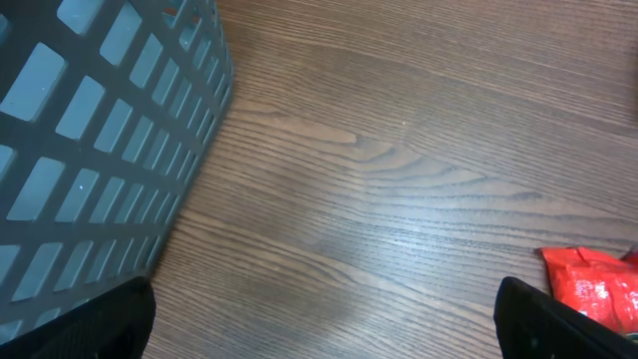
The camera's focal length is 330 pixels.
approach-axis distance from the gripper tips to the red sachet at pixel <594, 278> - 134 mm.
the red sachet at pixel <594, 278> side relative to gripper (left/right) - Right.
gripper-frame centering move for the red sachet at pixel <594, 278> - Right: 229 mm and down: 119 mm.
